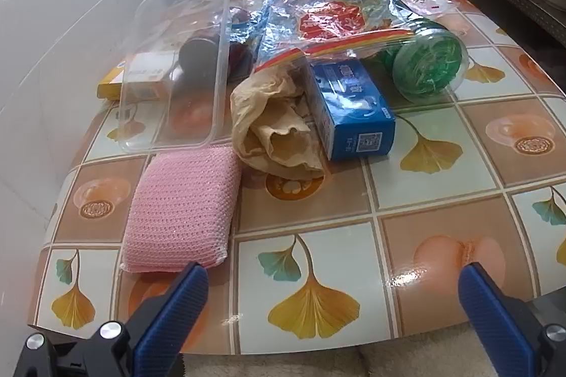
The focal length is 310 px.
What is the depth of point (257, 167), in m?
0.23
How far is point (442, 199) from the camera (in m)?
0.22
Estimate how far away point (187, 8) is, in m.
0.26
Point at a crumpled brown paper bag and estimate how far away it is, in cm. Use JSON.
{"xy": [274, 125], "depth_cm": 23.1}
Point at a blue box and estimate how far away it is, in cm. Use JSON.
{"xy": [355, 110], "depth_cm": 23.1}
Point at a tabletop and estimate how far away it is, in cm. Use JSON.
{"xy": [431, 196], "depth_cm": 22.0}
